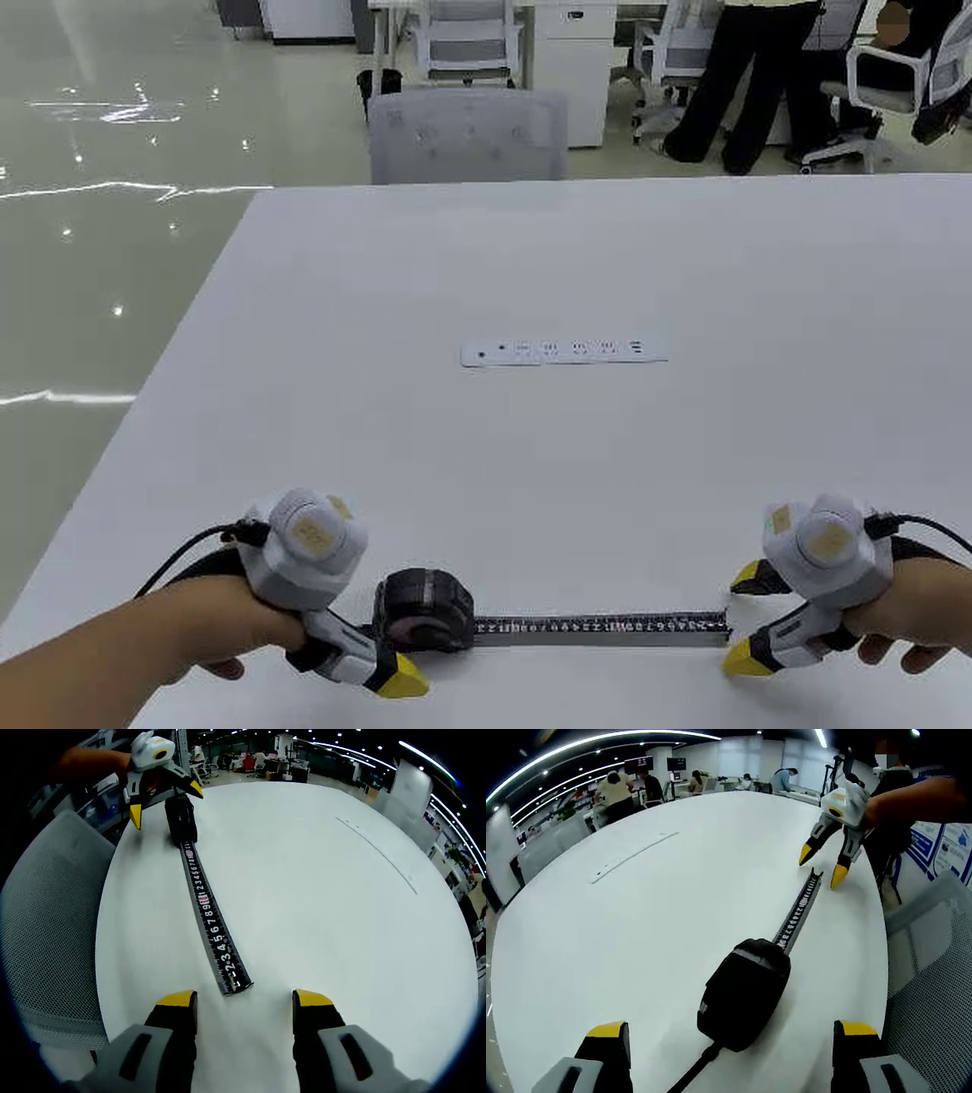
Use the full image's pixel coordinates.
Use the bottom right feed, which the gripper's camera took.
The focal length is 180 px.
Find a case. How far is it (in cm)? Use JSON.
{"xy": [743, 992], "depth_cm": 10.5}
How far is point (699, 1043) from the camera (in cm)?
14.6
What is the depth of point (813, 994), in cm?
18.3
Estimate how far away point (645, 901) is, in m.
0.263
